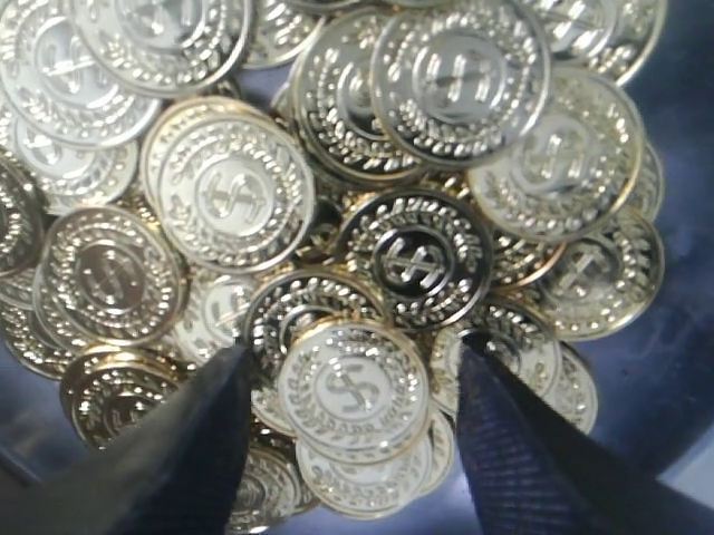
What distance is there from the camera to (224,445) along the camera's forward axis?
9.7 centimetres

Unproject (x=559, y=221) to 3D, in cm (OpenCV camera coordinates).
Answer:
(4.1, -0.4, 11.0)

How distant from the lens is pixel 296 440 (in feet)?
0.446

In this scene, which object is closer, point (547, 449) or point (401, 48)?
point (547, 449)

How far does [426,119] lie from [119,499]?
0.081m

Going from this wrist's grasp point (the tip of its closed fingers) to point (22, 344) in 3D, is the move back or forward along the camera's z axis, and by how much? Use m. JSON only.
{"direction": "forward", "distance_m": 0.019}

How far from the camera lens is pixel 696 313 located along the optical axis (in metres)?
0.120

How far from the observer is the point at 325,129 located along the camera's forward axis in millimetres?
113

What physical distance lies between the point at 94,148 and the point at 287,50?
0.151 ft

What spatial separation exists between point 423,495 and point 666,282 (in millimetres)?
78

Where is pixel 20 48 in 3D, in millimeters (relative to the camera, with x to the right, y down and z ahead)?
(-66, -39, 110)

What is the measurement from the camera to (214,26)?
108mm

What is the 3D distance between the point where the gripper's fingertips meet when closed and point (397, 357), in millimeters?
11

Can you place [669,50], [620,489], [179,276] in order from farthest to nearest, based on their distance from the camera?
[179,276]
[669,50]
[620,489]

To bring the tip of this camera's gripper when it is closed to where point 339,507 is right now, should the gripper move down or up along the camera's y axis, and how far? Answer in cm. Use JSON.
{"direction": "down", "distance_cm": 3.5}

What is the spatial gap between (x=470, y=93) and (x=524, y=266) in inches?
1.52

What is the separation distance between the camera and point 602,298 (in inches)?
4.74

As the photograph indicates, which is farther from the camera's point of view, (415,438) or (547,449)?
(415,438)

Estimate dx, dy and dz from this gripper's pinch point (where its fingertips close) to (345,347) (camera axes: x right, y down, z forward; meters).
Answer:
(-0.004, -0.008, 0.005)

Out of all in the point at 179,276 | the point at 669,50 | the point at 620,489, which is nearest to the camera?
the point at 620,489

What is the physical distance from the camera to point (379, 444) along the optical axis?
0.431 feet

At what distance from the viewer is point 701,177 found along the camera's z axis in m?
0.111

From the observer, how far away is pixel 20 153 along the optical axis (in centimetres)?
11.9

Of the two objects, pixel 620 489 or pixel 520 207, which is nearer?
pixel 620 489

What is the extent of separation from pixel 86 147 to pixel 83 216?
16mm

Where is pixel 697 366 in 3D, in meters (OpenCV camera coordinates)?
(0.075, 0.027, 0.121)

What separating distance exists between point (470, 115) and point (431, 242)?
0.027 metres
